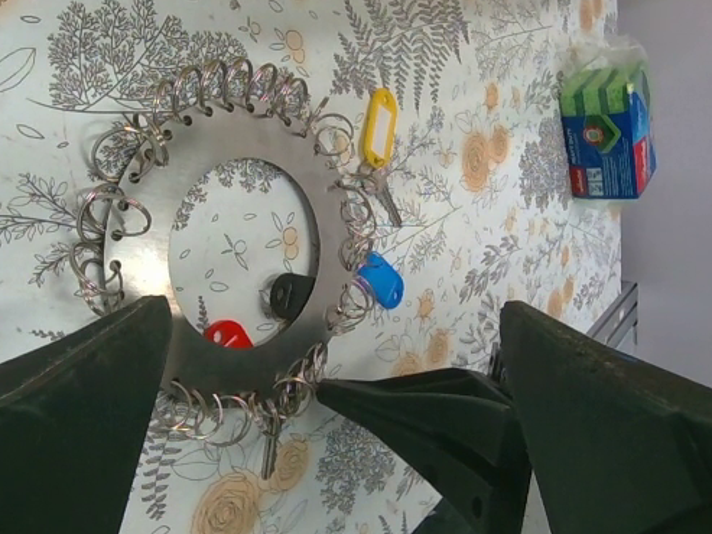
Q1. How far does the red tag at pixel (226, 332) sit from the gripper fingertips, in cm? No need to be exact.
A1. My estimate: 12 centimeters.

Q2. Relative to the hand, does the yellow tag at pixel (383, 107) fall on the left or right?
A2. Confirmed: right.

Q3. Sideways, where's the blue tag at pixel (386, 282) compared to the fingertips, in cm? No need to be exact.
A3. That's 3 centimeters right.

